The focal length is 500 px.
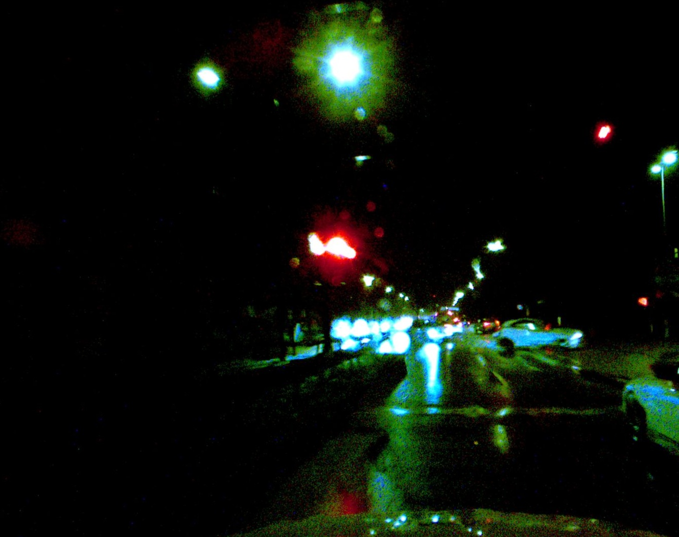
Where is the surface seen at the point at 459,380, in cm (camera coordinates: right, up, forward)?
(312, -285, 1244)

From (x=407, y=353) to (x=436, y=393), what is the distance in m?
12.5

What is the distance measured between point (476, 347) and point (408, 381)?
1378cm

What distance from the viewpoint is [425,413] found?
26.4 feet

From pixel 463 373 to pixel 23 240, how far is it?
1161 cm

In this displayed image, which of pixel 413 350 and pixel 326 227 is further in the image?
pixel 413 350

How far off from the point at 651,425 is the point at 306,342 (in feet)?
53.8

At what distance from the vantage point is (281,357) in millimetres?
18915

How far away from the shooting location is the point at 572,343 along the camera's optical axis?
834 inches

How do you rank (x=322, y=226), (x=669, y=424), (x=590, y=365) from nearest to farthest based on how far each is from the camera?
(x=669, y=424), (x=322, y=226), (x=590, y=365)

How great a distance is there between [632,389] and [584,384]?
5.60m

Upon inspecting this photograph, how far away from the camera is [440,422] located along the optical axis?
23.6ft

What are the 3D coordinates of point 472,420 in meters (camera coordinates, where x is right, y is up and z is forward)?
(2.03, -2.28, 7.19)

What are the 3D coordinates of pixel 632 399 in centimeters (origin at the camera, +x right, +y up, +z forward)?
(362, -157, 552)

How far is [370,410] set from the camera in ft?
28.1

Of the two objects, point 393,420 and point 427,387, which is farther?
point 427,387

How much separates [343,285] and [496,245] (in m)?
51.1

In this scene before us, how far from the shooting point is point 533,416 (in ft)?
24.0

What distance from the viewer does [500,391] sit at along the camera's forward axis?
10.1 meters

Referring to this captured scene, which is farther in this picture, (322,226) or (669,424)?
(322,226)

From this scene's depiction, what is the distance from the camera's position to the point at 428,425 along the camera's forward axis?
23.1ft

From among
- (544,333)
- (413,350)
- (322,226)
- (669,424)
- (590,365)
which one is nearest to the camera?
(669,424)

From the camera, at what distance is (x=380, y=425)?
23.7 ft
